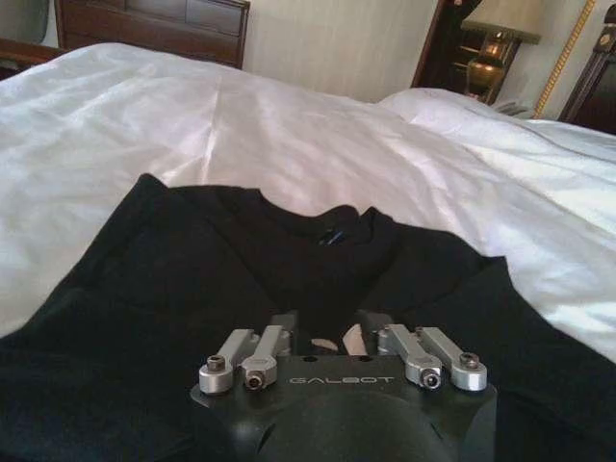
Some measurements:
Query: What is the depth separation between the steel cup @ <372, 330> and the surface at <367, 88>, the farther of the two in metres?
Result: I'd need a view that shows the steel cup, and this one doesn't.
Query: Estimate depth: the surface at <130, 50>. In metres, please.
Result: 1.16 meters
